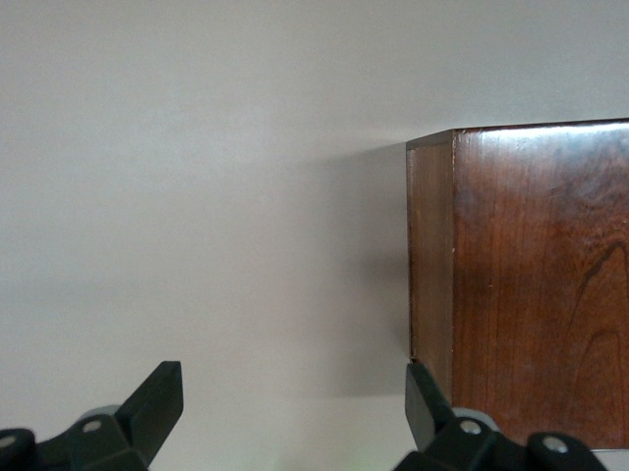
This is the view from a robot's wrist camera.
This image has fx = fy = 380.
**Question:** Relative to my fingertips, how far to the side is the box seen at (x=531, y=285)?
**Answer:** Right 21.8 centimeters

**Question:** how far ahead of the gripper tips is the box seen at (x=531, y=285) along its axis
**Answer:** About 20.6 centimeters

